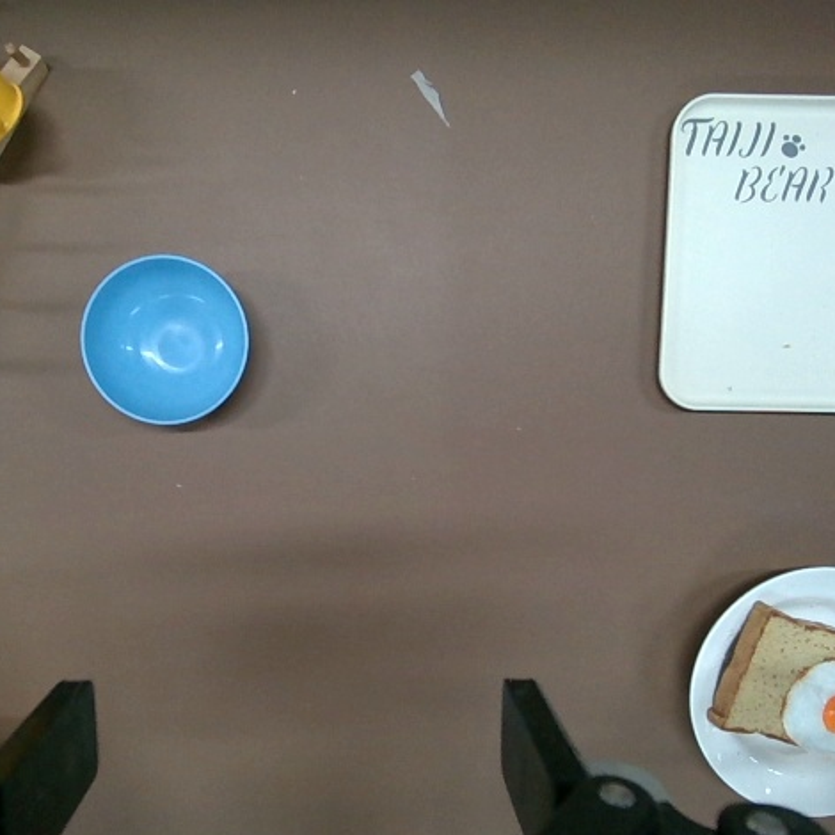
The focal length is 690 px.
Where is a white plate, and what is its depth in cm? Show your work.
Location: (787, 187)
Opposite edges: (783, 409), (788, 96)
Apparent span = √((788 - 783)² + (409 - 96)²) = 313 px
Physical span ≈ 26.4 cm
Depth = focal length × physical span / apparent span = 690 × 26.4 / 313 = 58.2 cm
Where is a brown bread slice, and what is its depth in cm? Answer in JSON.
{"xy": [779, 647], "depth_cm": 57.6}
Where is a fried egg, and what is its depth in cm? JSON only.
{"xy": [834, 706], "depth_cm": 57.4}
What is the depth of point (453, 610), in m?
0.612
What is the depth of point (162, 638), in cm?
61.6
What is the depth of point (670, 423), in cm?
59.9
